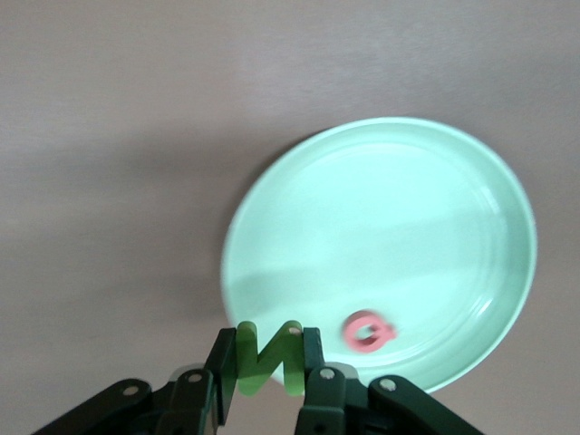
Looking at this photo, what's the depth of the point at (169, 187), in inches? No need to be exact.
The depth is 9 inches.

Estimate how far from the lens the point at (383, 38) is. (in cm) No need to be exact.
About 21 centimetres from the camera.

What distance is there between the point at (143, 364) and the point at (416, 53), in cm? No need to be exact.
About 28 centimetres apart.

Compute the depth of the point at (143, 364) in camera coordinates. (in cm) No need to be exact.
The camera is 26 centimetres from the point at (143, 364).

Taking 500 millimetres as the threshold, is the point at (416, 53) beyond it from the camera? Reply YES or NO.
NO

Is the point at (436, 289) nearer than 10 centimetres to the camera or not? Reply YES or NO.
NO

